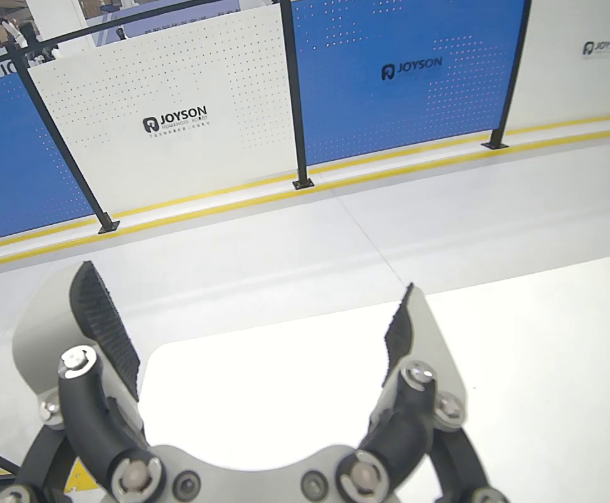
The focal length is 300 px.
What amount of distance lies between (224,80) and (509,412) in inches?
78.63

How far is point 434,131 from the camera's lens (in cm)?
230.3

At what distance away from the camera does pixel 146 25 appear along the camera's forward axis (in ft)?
5.034

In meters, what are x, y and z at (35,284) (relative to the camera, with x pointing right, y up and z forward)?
(-1.697, -0.195, 1.630)

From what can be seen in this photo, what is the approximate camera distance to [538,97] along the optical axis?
2372mm

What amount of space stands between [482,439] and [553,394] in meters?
0.108

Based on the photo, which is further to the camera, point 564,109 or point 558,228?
point 564,109

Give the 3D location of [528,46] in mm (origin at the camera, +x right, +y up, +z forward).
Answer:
(1461, 1344, 2132)

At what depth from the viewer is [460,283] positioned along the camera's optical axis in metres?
1.353

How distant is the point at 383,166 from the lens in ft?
7.380

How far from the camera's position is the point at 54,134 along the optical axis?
5.507ft

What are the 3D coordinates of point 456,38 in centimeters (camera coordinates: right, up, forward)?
(91.7, 129.1, 197.4)

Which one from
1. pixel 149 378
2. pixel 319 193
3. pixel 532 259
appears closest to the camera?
pixel 149 378

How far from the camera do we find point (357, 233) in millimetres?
1703

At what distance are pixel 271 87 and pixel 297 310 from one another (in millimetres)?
1379

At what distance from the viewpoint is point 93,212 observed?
199.6 cm

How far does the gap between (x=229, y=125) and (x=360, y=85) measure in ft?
2.798

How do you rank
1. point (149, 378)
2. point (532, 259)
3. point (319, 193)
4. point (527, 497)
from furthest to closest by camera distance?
point (319, 193) → point (532, 259) → point (149, 378) → point (527, 497)

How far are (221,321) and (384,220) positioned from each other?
1.060m

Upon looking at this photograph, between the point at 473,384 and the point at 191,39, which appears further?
the point at 191,39

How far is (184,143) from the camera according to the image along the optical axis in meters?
1.922

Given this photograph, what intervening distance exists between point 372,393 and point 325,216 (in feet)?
5.040

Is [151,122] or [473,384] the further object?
[151,122]
